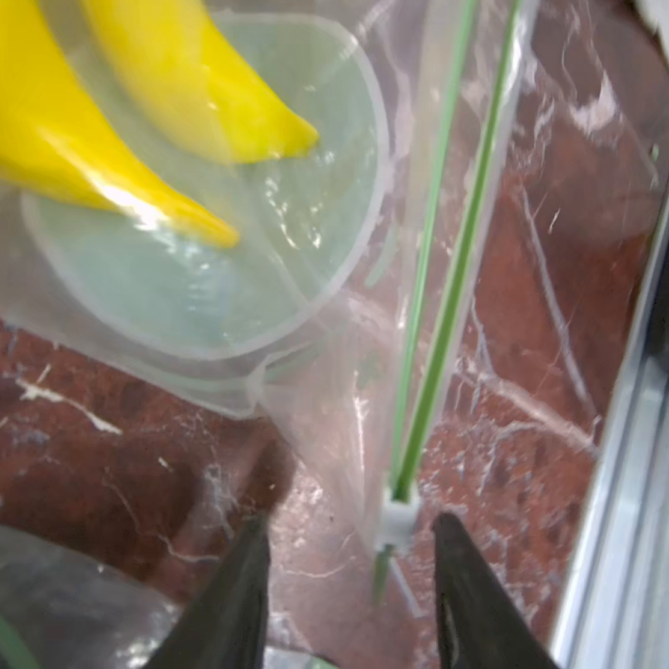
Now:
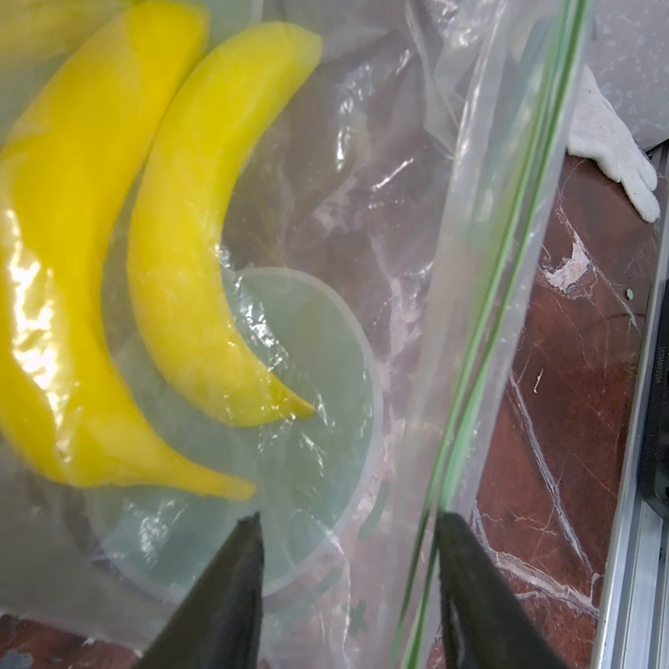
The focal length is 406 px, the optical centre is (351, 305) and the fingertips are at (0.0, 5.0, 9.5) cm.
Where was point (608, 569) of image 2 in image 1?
[610, 414]
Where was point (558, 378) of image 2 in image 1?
[575, 221]
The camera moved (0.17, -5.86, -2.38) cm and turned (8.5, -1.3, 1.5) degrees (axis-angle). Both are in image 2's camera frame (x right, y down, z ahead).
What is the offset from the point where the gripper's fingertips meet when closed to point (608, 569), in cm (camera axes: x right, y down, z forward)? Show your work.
In image 1: (610, 414)
Lens distortion: small, but non-square pixels can throw off triangulation
Depth ≈ 23.7 cm
Right of the camera ≈ 15.1 cm
Down from the camera ≈ 14.5 cm
From the fingertips = (right, down, depth) − fingertips = (15.1, 14.5, 23.7) − (0.0, 5.0, 9.5) = (15.1, 9.5, 14.2) cm
Between the fingers? no
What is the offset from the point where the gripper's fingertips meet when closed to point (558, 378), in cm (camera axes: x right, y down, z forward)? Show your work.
In image 1: (575, 221)
Lens distortion: small, but non-square pixels can throw off triangulation
Depth ≈ 26.2 cm
Right of the camera ≈ 13.3 cm
Down from the camera ≈ 4.4 cm
From the fingertips = (right, down, depth) − fingertips = (13.3, 4.4, 26.2) − (0.0, 5.0, 9.5) = (13.3, -0.6, 16.7) cm
Between the fingers? no
